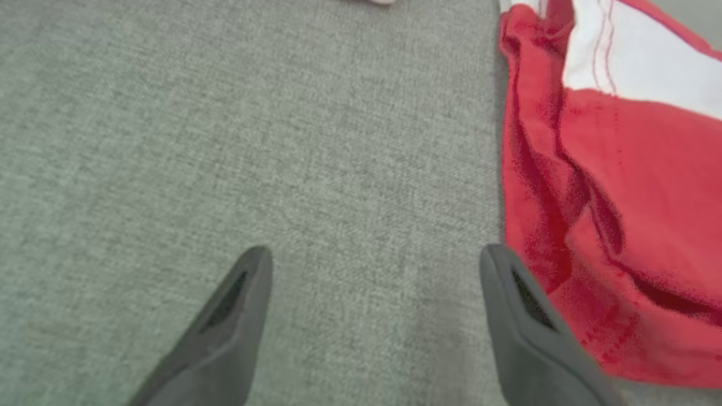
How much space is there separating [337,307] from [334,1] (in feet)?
0.321

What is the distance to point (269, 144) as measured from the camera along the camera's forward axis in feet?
0.401

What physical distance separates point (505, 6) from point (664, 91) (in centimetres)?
6.0

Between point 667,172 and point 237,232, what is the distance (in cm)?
10.9

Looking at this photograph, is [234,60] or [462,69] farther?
[462,69]

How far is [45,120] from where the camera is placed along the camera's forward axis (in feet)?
0.359

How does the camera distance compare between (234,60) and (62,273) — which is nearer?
(62,273)

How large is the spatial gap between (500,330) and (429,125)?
0.069 m

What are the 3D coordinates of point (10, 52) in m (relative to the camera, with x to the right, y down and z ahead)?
(-0.078, -0.034, 0.116)

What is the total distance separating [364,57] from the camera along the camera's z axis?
0.487 ft

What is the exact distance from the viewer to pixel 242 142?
0.395 feet

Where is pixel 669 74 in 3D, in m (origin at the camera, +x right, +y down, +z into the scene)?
(0.096, -0.040, 0.162)

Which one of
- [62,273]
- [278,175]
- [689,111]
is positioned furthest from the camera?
[689,111]

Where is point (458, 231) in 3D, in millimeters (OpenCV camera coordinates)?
(23, 7, 125)

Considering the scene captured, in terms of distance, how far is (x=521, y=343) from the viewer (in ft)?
0.256

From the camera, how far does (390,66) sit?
149 millimetres

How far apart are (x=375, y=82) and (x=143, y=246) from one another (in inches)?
2.95

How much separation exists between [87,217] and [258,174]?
0.035m

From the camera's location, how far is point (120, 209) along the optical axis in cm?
10.4

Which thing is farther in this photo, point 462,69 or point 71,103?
point 462,69

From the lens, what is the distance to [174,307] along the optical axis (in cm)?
9.8

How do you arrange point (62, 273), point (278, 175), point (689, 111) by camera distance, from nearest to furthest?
point (62, 273)
point (278, 175)
point (689, 111)

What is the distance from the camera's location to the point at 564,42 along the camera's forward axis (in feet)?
0.518
